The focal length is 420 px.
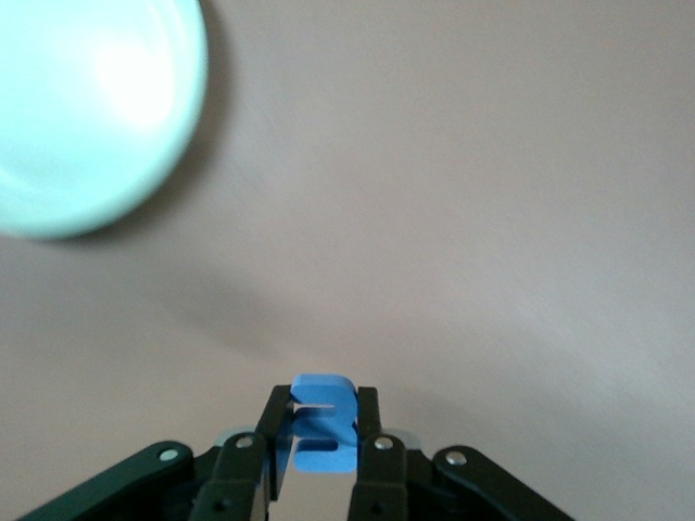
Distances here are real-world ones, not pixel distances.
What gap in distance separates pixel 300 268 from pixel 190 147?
10.0cm

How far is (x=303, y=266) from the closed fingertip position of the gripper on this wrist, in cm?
11.4

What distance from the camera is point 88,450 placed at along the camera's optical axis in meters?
0.267

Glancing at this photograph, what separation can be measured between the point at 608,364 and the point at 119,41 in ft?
1.164

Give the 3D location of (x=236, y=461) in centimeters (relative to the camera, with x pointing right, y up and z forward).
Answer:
(-3.1, -5.2, 11.1)

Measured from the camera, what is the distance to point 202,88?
228mm

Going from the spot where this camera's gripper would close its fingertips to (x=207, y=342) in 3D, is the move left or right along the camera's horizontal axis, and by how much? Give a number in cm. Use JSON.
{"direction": "left", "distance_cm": 7.9}

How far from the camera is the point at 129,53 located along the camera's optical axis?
0.249m

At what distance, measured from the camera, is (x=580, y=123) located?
0.823ft

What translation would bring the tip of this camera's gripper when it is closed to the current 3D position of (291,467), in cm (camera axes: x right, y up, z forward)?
(-2.7, -6.6, 10.1)

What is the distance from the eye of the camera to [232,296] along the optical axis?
26.0 centimetres

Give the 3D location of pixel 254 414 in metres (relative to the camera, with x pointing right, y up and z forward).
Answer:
(-0.060, -0.094, 0.263)

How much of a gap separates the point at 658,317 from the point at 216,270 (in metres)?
0.272

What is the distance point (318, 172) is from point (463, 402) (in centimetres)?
16.7

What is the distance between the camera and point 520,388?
25.9 cm

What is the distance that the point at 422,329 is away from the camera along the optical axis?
0.847 feet

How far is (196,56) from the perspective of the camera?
9.05 inches

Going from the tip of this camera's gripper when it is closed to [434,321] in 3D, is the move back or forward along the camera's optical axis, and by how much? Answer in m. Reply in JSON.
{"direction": "forward", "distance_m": 0.094}

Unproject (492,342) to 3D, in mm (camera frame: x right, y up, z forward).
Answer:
(87, -47, 258)

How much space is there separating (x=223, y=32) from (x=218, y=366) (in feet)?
0.670

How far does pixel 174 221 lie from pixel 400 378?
169 mm

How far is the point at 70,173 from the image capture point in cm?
25.2
